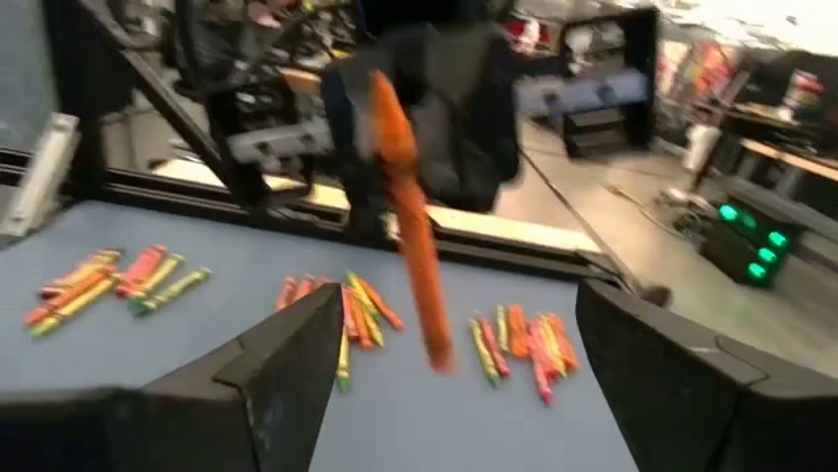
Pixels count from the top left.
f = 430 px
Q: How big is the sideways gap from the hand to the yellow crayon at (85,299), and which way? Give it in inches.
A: 12.2 inches to the left.
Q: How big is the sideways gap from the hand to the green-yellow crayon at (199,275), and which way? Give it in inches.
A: 9.4 inches to the left.
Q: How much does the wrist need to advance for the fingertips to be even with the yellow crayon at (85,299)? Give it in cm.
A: 23.9 centimetres.
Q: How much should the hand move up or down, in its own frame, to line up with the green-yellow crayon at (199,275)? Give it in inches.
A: 5.6 inches down.
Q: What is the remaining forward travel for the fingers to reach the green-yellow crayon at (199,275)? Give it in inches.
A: 12.0 inches.
